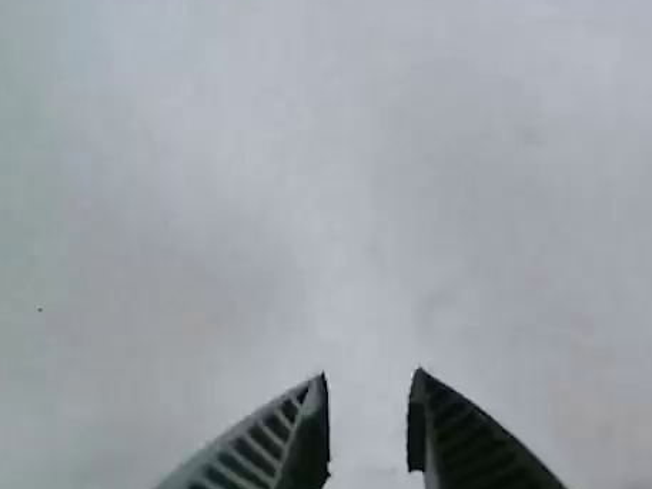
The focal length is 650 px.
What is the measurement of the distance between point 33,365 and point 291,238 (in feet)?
0.247

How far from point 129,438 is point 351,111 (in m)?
0.108

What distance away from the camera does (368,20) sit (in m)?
0.192

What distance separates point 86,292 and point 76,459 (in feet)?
0.142

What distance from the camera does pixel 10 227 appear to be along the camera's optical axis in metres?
0.176

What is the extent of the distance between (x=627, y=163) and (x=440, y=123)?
0.059 meters

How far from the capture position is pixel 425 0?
7.65 inches

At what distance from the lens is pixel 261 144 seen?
18.5cm

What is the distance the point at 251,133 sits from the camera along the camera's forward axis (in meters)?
0.185

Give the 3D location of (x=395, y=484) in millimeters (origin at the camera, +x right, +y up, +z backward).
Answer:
(19, -66, -177)

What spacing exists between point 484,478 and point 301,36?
0.138m

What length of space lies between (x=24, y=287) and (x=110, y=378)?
0.108 ft

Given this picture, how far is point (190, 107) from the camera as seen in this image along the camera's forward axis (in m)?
0.184

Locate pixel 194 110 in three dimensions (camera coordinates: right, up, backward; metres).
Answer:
(-0.037, 0.037, -0.184)

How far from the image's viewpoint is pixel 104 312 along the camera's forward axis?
0.176 metres

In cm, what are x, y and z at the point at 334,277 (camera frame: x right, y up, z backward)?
(0.2, -0.9, -18.2)

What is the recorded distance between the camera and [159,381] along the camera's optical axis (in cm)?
17.5

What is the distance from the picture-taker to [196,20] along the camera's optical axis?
0.613 ft
